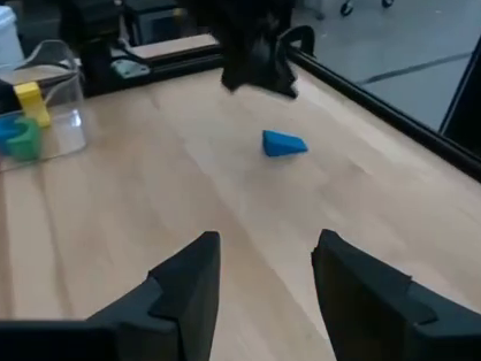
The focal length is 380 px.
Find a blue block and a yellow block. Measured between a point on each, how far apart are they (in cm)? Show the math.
Blue block: pixel (281, 144), depth ~ 50.8 cm
Yellow block: pixel (28, 91), depth ~ 53.4 cm
Difference in the image plane ~ 36.8 cm
Depth difference = 53.4 - 50.8 = 2.6 cm
Straight-line distance = sqrt(difference in the image plane**2 + depth difference**2) = sqrt(36.8**2 + 2.6**2) = 36.9 cm
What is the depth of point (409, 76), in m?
2.516
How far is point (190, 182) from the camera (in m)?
0.477
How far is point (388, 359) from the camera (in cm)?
6.6
